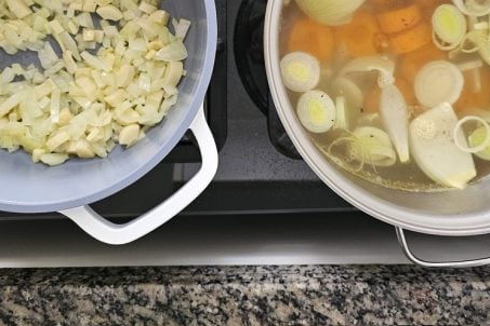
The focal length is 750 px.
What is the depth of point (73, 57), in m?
0.563
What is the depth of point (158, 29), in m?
0.557
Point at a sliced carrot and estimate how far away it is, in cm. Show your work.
Location: (358, 35)
Opposite edges: (344, 52), (373, 16)
Span in pixels = √((373 - 344)² + (52 - 16)²) = 46 px
Real span ≈ 3.3 cm
Depth = focal length · real span / span in pixels = 750 · 3.3 / 46 = 53.8 cm
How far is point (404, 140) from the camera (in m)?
0.545
